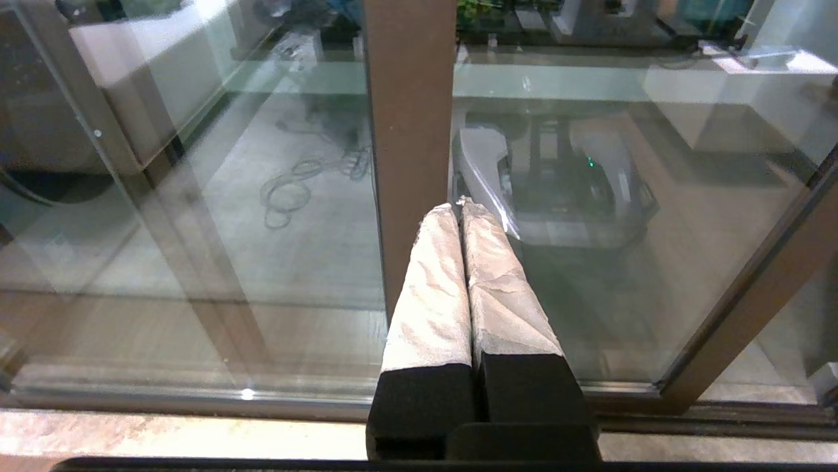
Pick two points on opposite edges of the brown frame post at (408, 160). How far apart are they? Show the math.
Physical span ≈ 8.0 cm
Opposite edges: (374, 160), (448, 160)
Apparent span = 448 - 374 = 74 px
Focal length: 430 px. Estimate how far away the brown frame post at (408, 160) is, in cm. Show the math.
Depth = focal length * physical span / apparent span = 430 * 8.0 / 74 = 46.5 cm
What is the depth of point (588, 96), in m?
0.479
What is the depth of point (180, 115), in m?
0.491
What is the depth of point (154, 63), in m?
0.445
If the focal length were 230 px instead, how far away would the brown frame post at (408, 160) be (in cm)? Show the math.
Depth = focal length * physical span / apparent span = 230 * 8.0 / 74 = 24.9 cm
